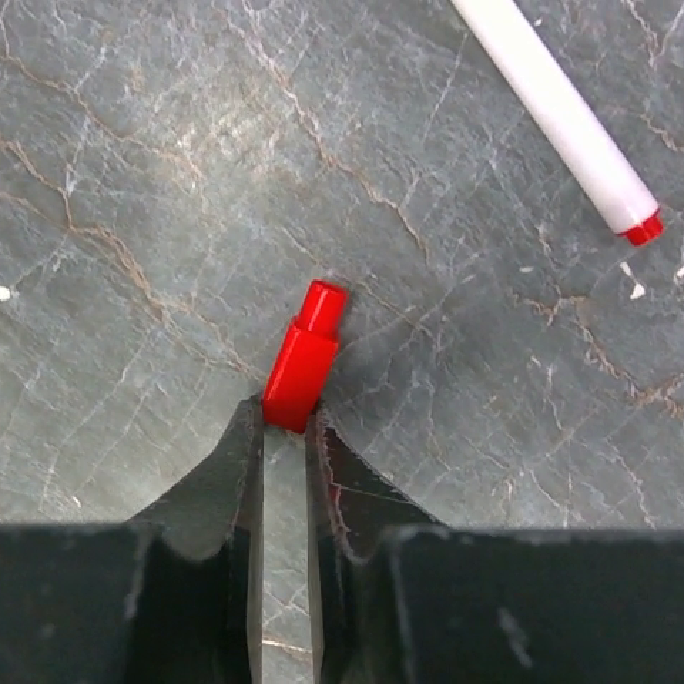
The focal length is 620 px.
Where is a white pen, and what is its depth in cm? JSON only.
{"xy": [567, 121], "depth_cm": 12.6}
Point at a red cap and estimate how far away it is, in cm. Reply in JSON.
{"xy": [308, 345], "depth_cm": 13.9}
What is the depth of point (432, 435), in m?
0.15
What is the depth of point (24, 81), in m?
0.14
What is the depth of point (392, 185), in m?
0.14
